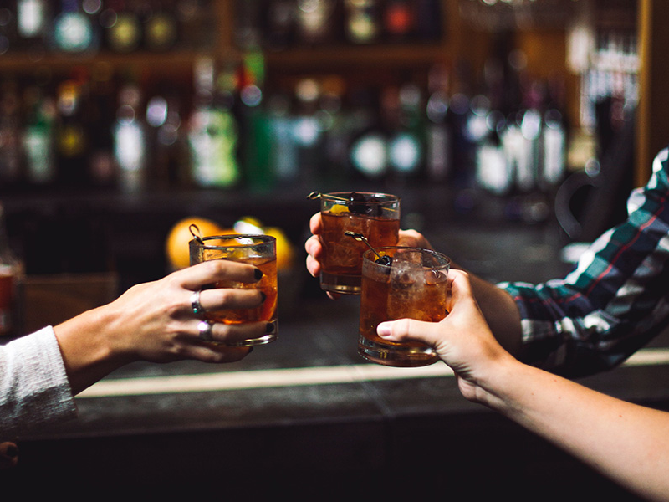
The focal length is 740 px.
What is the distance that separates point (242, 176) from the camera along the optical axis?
2.73 metres

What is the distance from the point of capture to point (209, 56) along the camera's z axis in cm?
274

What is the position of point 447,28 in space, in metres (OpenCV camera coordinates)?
(0.43, -0.84, 2.82)

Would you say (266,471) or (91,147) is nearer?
(266,471)

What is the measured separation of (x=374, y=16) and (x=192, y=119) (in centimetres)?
83

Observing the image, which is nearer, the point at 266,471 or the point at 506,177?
the point at 266,471

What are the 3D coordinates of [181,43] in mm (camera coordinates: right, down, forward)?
(-587, -795, 2816)

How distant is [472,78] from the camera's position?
9.74ft

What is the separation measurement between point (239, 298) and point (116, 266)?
1786 millimetres

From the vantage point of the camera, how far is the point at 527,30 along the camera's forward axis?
11.0 feet

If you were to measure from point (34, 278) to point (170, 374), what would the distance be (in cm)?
31

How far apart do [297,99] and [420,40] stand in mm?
526

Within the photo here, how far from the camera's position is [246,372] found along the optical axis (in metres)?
1.10

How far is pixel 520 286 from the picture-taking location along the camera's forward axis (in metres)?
1.01

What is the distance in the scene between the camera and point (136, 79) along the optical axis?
283cm

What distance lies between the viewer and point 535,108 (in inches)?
102

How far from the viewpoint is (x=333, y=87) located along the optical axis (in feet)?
9.67

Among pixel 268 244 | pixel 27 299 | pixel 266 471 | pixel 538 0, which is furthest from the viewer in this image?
pixel 538 0

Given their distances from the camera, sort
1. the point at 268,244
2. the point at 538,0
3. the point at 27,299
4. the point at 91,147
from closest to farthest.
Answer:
the point at 268,244, the point at 27,299, the point at 538,0, the point at 91,147

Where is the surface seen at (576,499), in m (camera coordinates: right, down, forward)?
(0.34, 0.35, 1.04)

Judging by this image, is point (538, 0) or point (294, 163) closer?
point (538, 0)

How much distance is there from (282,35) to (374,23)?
0.36 metres

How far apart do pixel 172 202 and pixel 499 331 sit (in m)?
1.73
